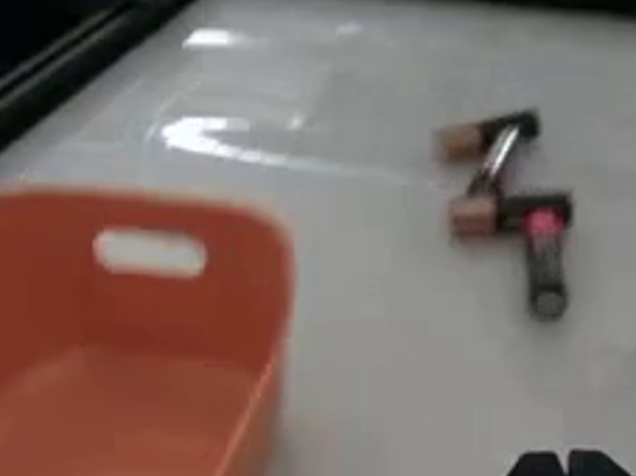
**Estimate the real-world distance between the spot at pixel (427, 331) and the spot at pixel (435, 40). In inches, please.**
10.1

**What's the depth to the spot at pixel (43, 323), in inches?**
11.6

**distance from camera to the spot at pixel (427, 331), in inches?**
12.1

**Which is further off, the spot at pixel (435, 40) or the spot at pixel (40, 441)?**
spot at pixel (435, 40)

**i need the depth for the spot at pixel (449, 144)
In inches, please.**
16.0

